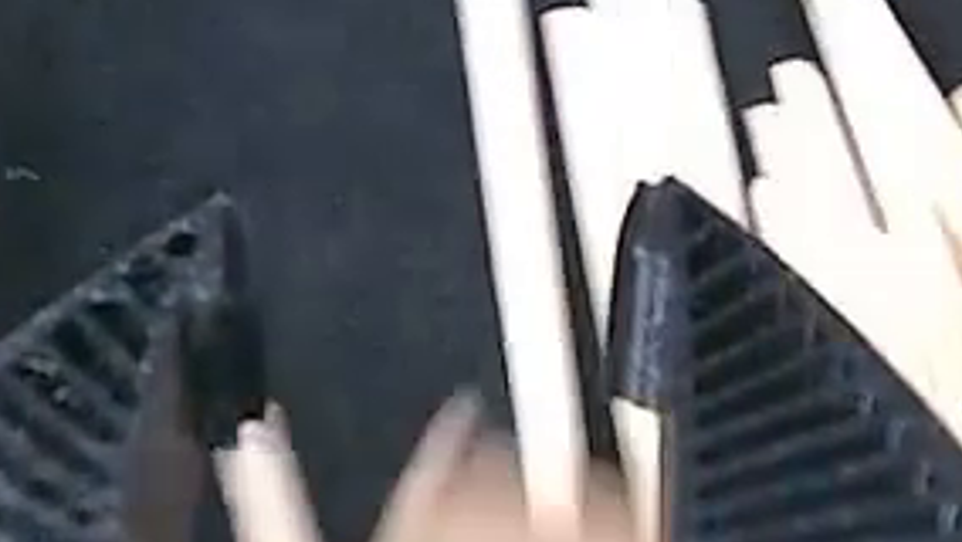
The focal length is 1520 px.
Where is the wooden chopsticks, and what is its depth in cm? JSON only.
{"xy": [655, 76], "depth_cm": 18.4}
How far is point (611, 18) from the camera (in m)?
0.187
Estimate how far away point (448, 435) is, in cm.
18.1
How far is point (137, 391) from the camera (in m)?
0.111
